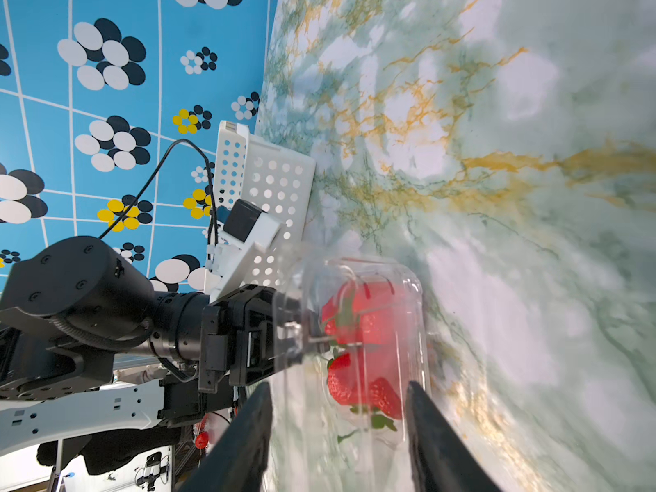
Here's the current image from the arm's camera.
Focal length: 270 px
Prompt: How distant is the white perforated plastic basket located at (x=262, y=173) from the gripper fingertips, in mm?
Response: 237 millimetres.

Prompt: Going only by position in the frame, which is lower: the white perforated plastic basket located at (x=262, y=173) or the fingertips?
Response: The fingertips.

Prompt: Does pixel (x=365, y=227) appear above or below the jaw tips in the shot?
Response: Above.

